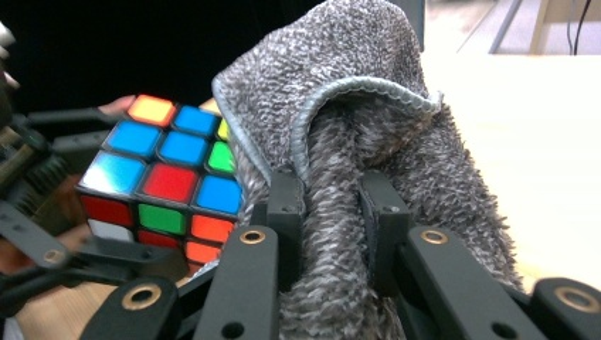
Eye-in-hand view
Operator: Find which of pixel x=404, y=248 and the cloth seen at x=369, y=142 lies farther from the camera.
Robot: cloth seen at x=369, y=142
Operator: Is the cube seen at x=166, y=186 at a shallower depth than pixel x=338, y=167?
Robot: nope
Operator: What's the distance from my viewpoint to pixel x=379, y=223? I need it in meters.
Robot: 0.074
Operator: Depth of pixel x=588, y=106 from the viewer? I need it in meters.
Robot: 0.314
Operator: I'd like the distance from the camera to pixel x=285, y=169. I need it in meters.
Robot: 0.091
